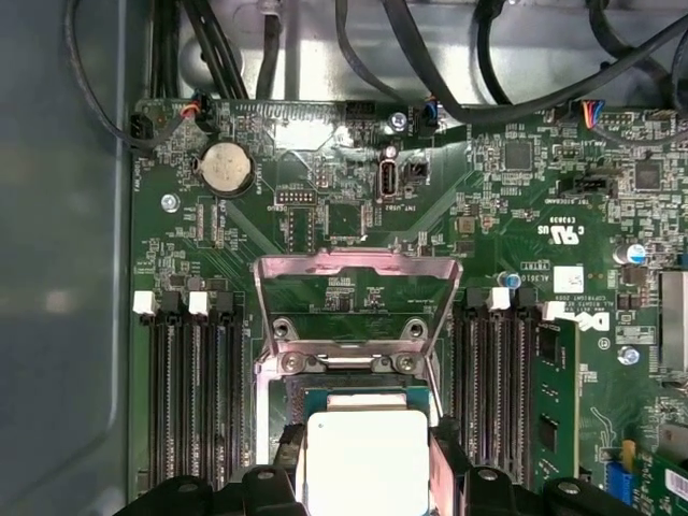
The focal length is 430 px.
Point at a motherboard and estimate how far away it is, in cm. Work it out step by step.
Pixel: (557, 223)
Edges: (132, 299), (661, 299)
Apparent span = 661 - 132 = 529 px
Physical span ≈ 21.9 cm
Depth = focal length × physical span / apparent span = 430 × 21.9 / 529 = 17.8 cm
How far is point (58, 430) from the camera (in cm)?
13.3
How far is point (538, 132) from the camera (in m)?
0.184
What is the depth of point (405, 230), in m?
0.181
